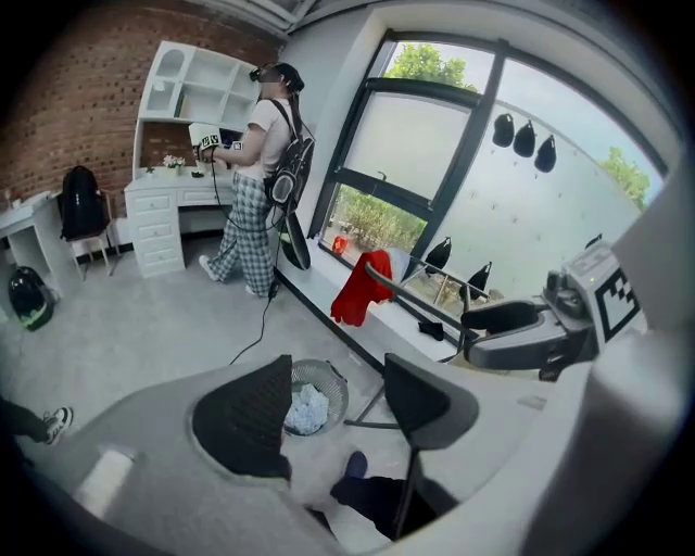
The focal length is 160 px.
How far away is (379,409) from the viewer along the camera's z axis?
849 millimetres

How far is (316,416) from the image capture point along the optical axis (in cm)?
63.1

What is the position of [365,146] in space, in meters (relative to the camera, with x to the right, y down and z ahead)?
(0.173, -1.008, 1.062)

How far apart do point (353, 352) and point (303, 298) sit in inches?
23.78

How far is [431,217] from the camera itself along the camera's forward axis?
89.7 centimetres

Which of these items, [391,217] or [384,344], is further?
[391,217]

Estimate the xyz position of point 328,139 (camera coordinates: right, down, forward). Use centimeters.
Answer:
(-10.9, -104.3, 103.0)

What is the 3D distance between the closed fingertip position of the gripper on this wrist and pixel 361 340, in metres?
1.091

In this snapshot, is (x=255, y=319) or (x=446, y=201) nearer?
(x=446, y=201)

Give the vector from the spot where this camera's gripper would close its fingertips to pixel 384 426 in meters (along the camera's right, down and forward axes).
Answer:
(0.175, 0.598, 0.446)

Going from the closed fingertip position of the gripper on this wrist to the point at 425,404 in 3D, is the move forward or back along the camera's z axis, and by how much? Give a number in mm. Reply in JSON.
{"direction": "back", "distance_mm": 58}

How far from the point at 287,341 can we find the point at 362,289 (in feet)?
2.492

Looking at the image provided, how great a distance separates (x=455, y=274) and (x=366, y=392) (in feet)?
3.203

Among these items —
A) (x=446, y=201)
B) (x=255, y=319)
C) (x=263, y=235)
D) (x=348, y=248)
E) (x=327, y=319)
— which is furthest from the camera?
(x=348, y=248)

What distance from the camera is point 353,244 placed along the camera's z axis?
4.613 feet

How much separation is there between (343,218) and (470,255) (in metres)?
1.029

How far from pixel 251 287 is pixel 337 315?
0.839 m

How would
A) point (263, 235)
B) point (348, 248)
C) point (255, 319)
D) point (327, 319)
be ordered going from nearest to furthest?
point (263, 235) → point (255, 319) → point (327, 319) → point (348, 248)

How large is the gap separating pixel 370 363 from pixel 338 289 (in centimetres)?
59.6

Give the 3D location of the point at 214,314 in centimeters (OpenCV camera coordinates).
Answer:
(-90.3, 26.5, 96.9)

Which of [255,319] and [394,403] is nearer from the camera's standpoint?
[394,403]

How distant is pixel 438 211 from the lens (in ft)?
2.837

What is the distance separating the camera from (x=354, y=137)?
1085 millimetres

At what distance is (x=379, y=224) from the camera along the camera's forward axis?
3.993 feet

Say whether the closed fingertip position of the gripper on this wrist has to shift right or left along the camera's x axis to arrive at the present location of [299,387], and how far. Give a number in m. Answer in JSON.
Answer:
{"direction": "left", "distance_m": 0.253}

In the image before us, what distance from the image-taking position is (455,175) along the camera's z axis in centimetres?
74.7

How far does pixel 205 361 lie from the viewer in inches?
28.03
